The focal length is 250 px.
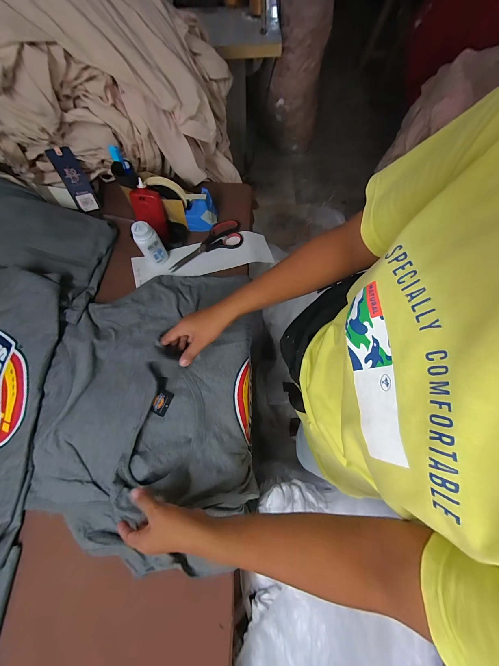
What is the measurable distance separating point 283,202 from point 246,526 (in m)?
1.648

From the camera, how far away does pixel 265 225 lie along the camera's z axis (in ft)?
4.701

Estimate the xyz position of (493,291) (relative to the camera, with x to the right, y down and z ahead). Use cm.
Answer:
(14.9, -2.5, 15.2)

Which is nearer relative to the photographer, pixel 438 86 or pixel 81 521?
pixel 81 521

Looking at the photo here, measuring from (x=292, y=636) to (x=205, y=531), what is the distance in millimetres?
321

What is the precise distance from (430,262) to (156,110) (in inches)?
21.43

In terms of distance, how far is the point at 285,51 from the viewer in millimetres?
1123

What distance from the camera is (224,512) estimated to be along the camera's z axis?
1.353 feet

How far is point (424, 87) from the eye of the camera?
105.1 centimetres

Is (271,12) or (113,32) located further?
(271,12)

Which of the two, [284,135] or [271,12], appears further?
[284,135]

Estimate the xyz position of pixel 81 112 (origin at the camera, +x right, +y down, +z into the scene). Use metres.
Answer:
(-0.288, -0.379, 0.426)

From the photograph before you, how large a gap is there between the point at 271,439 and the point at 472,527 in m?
0.711

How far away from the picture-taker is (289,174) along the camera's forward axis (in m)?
1.635

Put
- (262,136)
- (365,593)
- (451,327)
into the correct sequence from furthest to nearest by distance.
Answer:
1. (262,136)
2. (365,593)
3. (451,327)

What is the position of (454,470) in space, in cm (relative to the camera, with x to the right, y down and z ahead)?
(12.7, 8.6, 15.4)

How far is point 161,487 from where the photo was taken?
38.9 cm

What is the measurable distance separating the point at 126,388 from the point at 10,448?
207 millimetres

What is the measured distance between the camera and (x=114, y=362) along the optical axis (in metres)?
0.478

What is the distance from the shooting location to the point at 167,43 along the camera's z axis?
0.437m

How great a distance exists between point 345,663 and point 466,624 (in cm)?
43.0

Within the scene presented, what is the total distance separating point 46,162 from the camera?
51.9 cm

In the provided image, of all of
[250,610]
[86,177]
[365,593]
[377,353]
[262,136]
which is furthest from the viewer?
[262,136]
